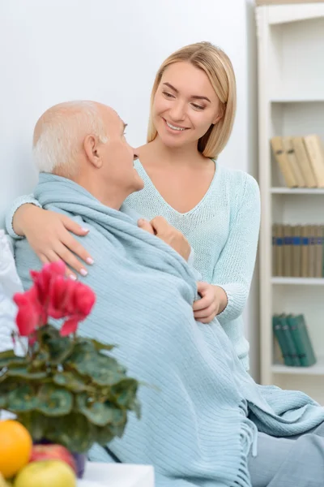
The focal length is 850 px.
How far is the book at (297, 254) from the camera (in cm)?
424.6
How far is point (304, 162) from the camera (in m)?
4.17
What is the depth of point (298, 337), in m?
4.22
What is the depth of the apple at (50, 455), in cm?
112.6
